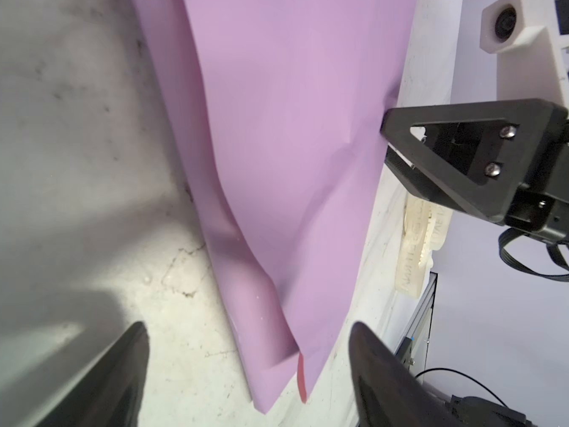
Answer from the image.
How far must the end effector travel sideways and vertically to aim directly at the lilac paper seen at [274, 13]?
=> 8 millimeters right; 90 millimeters up
Moving forward 50 millimeters along where it's aimed, does the hand stay short of the lilac paper seen at [274, 13]?
=> No
